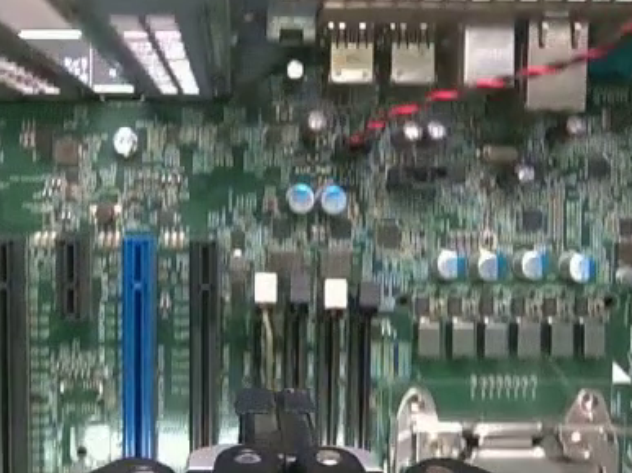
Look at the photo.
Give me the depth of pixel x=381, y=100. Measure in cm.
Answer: Approximately 20.4 centimeters.
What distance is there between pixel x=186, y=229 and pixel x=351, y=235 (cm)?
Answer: Approximately 5.3 centimeters.
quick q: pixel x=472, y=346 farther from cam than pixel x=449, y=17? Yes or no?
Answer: Yes.
